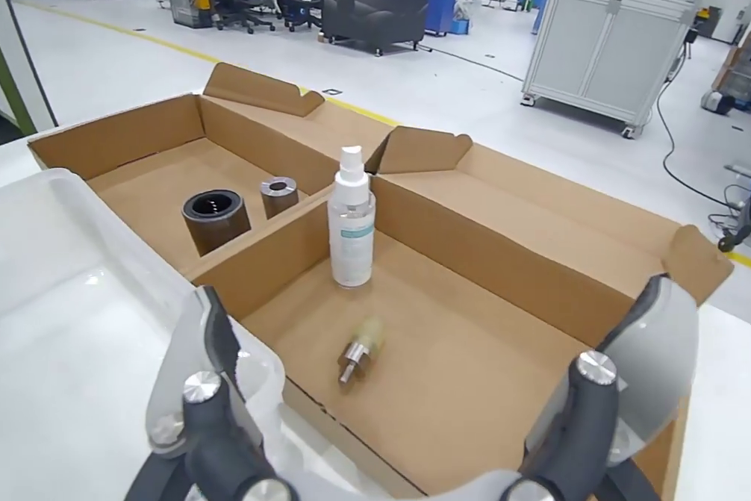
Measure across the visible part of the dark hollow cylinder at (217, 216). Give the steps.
Real span ≈ 5.0 cm
Opposite edges: (189, 229), (245, 205)
Span in pixels = √((245 − 189)² + (229 − 205)²) = 61 px
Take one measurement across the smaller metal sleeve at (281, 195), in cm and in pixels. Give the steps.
Real span ≈ 3.6 cm
Opposite edges: (262, 200), (297, 192)
Span in pixels = √((297 − 262)² + (200 − 192)²) = 36 px
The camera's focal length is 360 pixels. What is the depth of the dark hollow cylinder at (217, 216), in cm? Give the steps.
Depth = focal length × real span ÷ span in pixels = 360 × 5.0 ÷ 61 = 29.5 cm
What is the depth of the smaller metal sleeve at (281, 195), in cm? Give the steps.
Depth = focal length × real span ÷ span in pixels = 360 × 3.6 ÷ 36 = 36.0 cm
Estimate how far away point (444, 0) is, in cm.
414.7
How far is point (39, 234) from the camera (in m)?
0.296
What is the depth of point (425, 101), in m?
2.658
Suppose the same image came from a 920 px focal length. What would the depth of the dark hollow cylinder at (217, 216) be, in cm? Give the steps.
Depth = focal length × real span ÷ span in pixels = 920 × 5.0 ÷ 61 = 75.4 cm
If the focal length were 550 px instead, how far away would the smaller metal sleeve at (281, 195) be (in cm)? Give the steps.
Depth = focal length × real span ÷ span in pixels = 550 × 3.6 ÷ 36 = 55.0 cm
